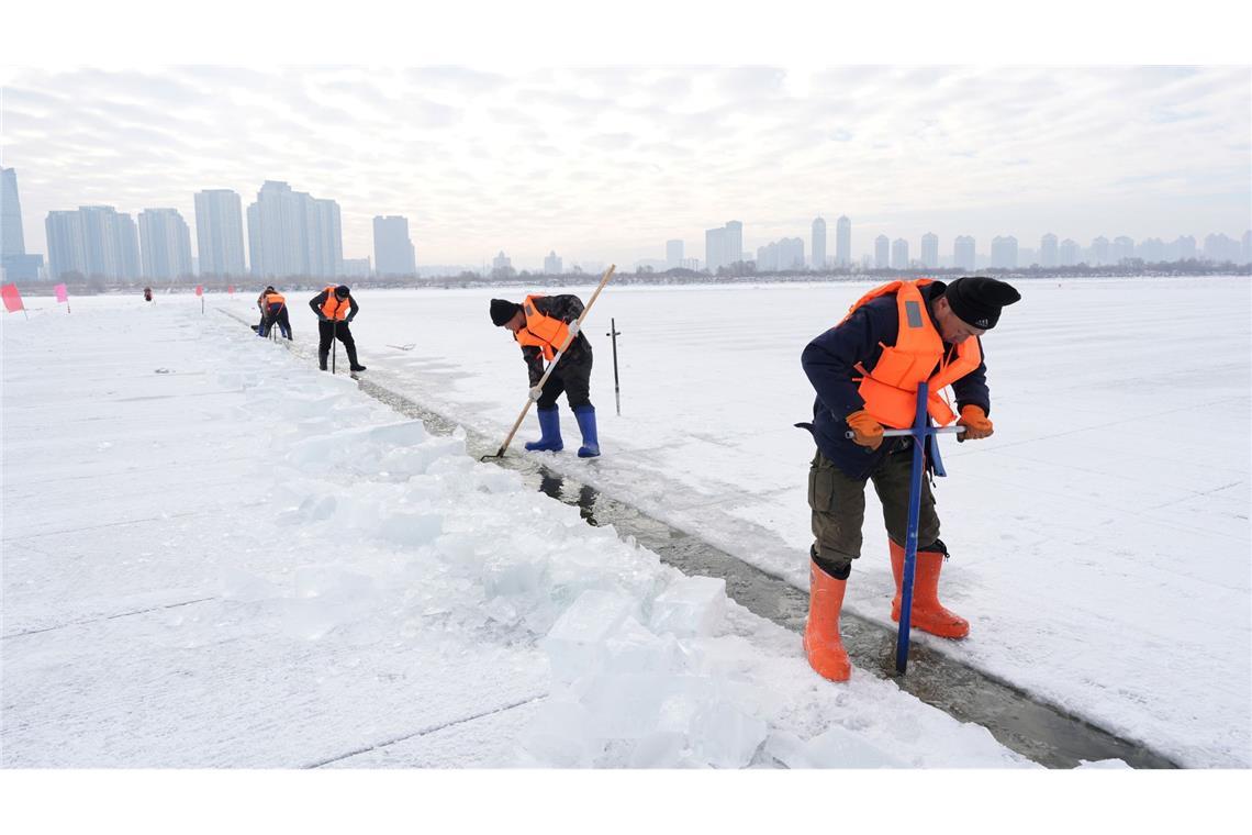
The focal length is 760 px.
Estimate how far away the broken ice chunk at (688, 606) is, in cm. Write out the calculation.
Edges: (652, 606), (724, 606)
Actual size ≈ 31.0 cm
Size in pixels = 724 − 652 = 72 px
Distance from the camera = focal length × actual size ÷ size in pixels = 760 × 31.0 ÷ 72 = 327.2 cm
